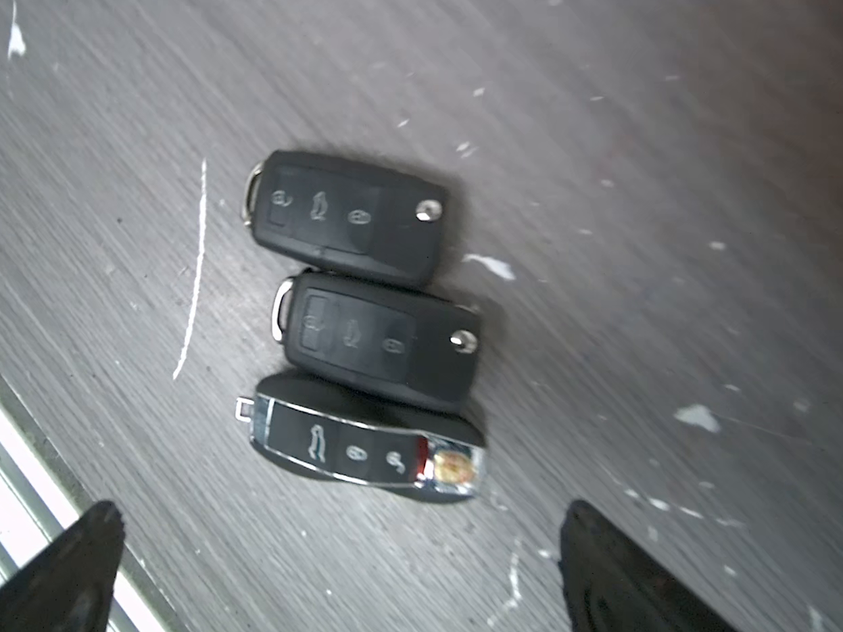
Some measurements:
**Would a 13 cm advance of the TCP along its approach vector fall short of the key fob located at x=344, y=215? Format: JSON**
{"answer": false}

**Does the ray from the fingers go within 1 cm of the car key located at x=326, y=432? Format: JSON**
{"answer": false}

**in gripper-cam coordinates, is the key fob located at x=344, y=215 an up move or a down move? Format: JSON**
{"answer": "up"}

